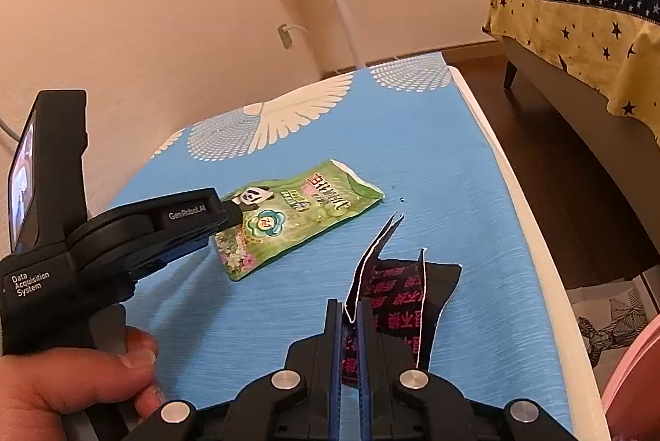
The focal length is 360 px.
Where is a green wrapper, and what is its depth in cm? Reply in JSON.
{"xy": [282, 214], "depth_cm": 25.5}
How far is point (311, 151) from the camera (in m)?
0.339
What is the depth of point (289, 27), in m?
1.122
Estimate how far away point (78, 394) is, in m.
0.097
